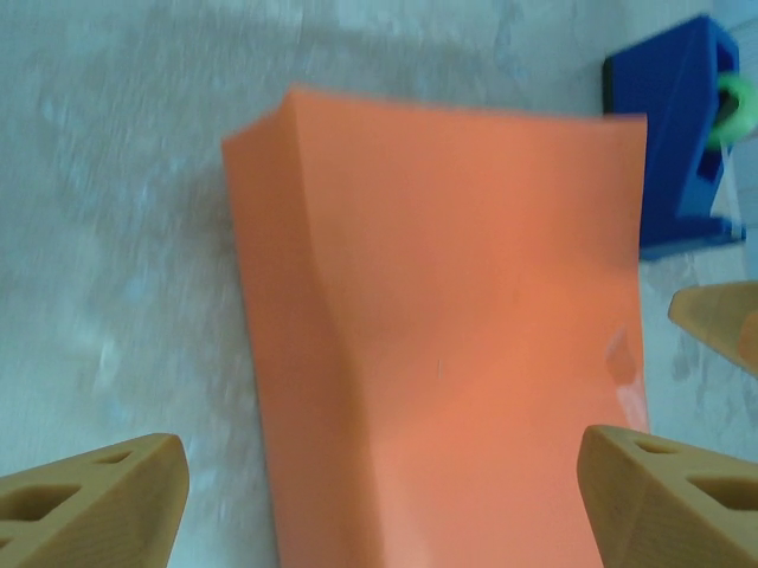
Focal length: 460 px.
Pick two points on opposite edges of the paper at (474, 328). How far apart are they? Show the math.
True span ≈ 15.6 cm
Edge pixels: (249, 328), (641, 328)
Span in the image = 641 − 249 = 392 px
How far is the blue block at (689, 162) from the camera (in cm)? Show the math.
True span ≈ 14.8 cm
Edge pixels: (660, 33), (708, 245)
Span in the image = √((708 − 660)² + (245 − 33)²) = 217 px
Depth = focal length × true span / span in the image = 460 × 14.8 / 217 = 31.4 cm
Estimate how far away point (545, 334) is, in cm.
15.5
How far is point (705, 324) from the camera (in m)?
0.23
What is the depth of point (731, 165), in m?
0.50
